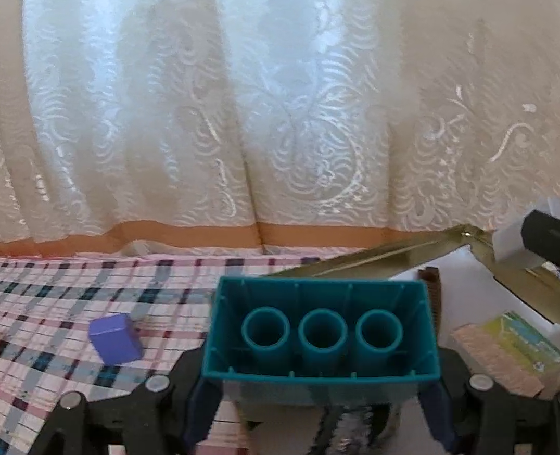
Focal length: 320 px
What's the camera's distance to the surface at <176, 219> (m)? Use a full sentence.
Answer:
Looking through the camera, the surface at <176, 219> is about 0.376 m away.
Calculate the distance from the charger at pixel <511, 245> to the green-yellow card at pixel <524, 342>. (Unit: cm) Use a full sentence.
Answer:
The charger at pixel <511, 245> and the green-yellow card at pixel <524, 342> sit about 12.0 cm from each other.
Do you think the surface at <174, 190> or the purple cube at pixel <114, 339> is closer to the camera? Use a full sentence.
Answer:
Comparing the surface at <174, 190> with the purple cube at pixel <114, 339>, the nearer to the camera is the purple cube at pixel <114, 339>.
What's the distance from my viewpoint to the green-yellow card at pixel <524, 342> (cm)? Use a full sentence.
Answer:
From where the picture was taken, the green-yellow card at pixel <524, 342> is about 17.5 cm away.
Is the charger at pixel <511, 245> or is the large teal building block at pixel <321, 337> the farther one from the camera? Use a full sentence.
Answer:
Of the charger at pixel <511, 245> and the large teal building block at pixel <321, 337>, the one farther from the camera is the charger.
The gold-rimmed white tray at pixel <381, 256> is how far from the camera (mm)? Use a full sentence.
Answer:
Looking through the camera, the gold-rimmed white tray at pixel <381, 256> is about 293 mm away.
